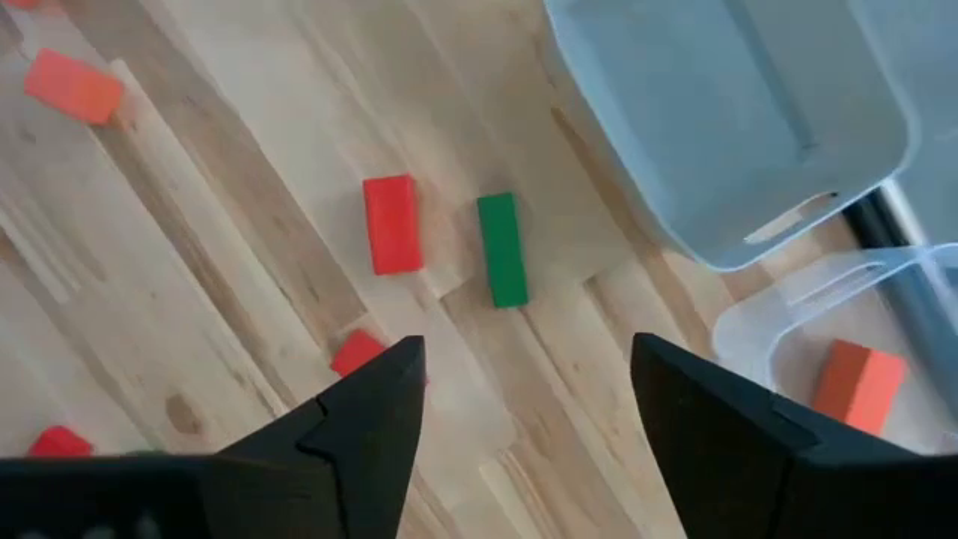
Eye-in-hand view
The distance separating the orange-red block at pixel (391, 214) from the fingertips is 21.5 centimeters.
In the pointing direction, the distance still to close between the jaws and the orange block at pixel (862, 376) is 18.0 centimeters.
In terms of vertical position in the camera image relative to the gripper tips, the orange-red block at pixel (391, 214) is further up.
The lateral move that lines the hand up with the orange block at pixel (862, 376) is 23.8 centimeters right.
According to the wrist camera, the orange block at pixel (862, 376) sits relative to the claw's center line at 12.3 centimeters down.
